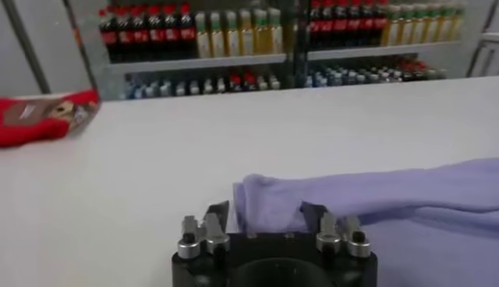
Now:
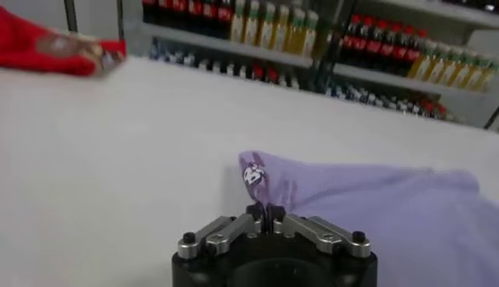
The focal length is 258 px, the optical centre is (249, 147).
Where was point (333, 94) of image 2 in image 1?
[314, 82]
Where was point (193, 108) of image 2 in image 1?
[179, 138]
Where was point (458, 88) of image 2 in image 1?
[431, 42]
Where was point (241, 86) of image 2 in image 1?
[222, 102]
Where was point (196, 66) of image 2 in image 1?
[174, 92]
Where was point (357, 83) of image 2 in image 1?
[334, 63]
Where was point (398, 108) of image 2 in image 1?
[380, 78]
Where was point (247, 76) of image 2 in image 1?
[226, 88]
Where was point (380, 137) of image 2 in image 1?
[373, 115]
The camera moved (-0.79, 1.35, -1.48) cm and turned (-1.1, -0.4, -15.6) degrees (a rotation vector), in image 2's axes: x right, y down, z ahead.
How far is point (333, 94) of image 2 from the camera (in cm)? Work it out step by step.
Match in image 1: (314, 82)
Lens distortion: small
Without the rotation = (314, 82) rotated by (1.1, 0.4, 15.6) degrees = (332, 97)
Shift in y = 97 - 94 = 3 px, too small to triangulate
Estimated depth ≈ 145.1 cm
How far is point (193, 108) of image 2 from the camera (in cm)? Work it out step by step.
Match in image 1: (179, 138)
Lens distortion: small
Without the rotation = (179, 138) rotated by (1.1, 0.4, 15.6) degrees = (186, 115)
Shift in x = 186 - 193 = -7 px, too small to triangulate
Estimated depth ≈ 41.5 cm
